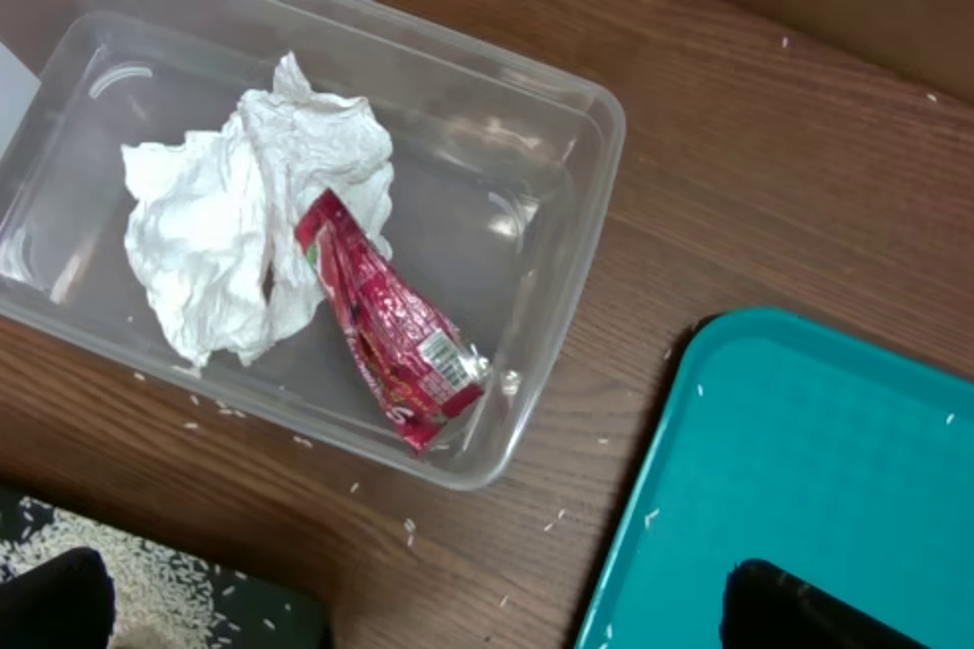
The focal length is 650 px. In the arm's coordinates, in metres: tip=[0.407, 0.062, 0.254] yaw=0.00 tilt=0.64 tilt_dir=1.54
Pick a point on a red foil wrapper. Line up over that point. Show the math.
Red foil wrapper: pixel (424, 372)
Where the gripper would land: (405, 508)
Gap right in the picture: about 0.009 m
Gap up in the picture: about 0.072 m
Picture right, in the arm's axes = (cos(yaw), sin(yaw)) = (cos(0.00), sin(0.00)) = (1.000, 0.000)
Picture up, in the arm's axes = (-sin(yaw), cos(yaw)) = (0.000, 1.000)
Move = gap right * picture right + gap up * picture up = 0.009 * (1.000, 0.000) + 0.072 * (0.000, 1.000) = (0.009, 0.072) m
Goal = tip + move = (0.407, 0.062) + (0.009, 0.072) = (0.416, 0.134) m
Length of the move = sqrt(0.009^2 + 0.072^2) = 0.073 m
Already lined up (within 0.02 m)? 0.073 >= 0.02, so no
